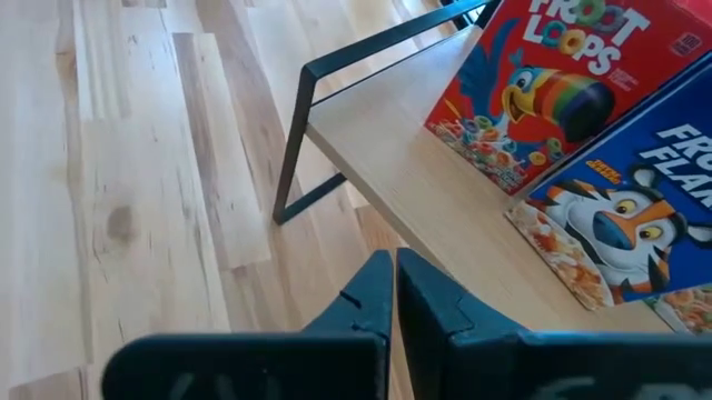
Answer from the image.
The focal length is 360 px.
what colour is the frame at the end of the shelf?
the frame is black.
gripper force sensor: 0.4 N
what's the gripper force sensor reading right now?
the gripper force sensor reads 0.4 N.
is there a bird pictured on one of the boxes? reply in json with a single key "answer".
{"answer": "yes"}
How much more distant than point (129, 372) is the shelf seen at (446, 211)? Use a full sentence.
Measured from the camera, the shelf seen at (446, 211) sits behind point (129, 372) by 0.171 metres.
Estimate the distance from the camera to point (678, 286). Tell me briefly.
Point (678, 286) lies at roughly 0.160 metres from the camera.
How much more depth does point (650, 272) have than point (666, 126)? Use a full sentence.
Along the viewing axis, point (650, 272) lies beyond point (666, 126) by 0.029 metres.
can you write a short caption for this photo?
a robot gripper hovers near a wooden shelf holding cereal boxes.
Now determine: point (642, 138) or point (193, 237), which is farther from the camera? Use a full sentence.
Between point (642, 138) and point (193, 237), the greater distance from the camera belongs to point (193, 237).
